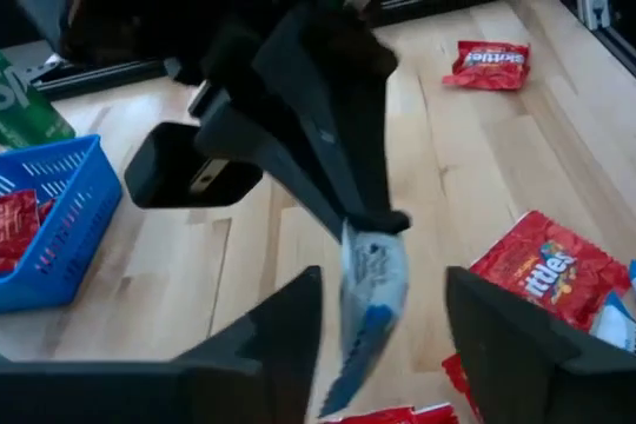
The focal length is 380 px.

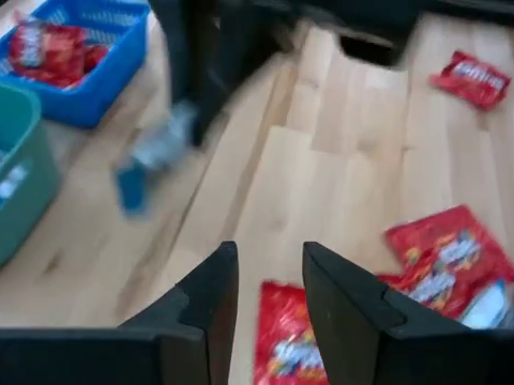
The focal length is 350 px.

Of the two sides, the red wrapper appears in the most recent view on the right.
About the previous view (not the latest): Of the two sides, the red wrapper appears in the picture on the right.
